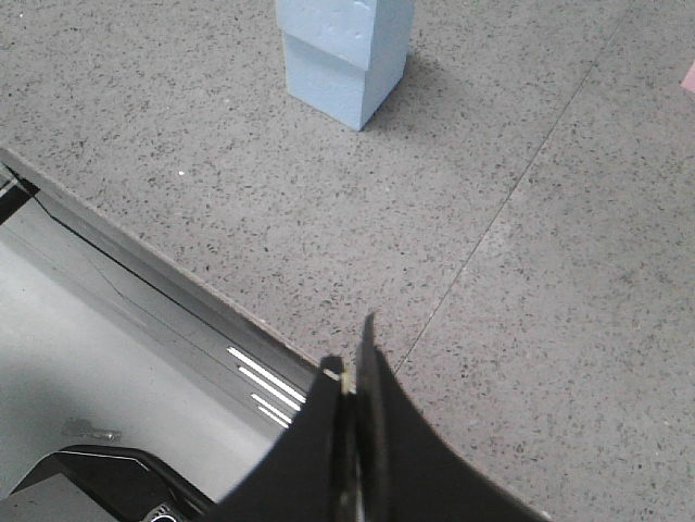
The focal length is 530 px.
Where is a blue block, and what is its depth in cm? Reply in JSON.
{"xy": [345, 46], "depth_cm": 29.8}
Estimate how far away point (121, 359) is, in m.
1.123
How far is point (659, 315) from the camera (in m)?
0.313
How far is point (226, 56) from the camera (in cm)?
38.0
